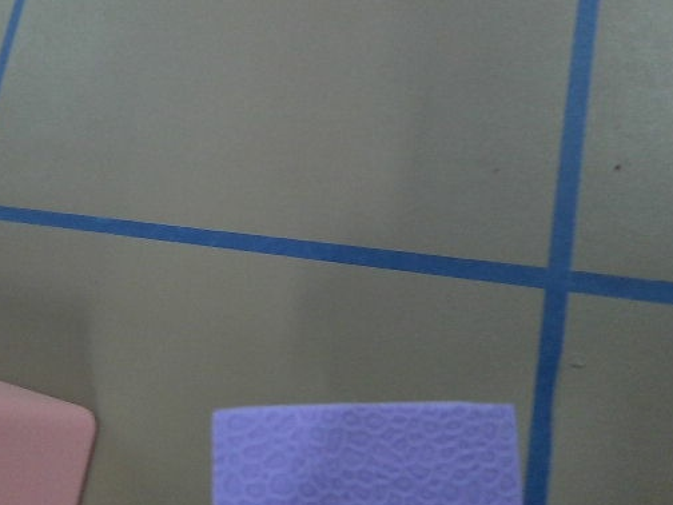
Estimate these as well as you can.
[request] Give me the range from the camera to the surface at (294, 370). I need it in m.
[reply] It's 0.340m away.
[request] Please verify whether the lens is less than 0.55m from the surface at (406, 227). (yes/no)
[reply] yes
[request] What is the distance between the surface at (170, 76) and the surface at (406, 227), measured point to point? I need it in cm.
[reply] It's about 19.7cm.
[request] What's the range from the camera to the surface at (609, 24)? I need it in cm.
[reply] 33.0cm.
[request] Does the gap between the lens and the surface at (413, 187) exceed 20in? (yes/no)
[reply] no
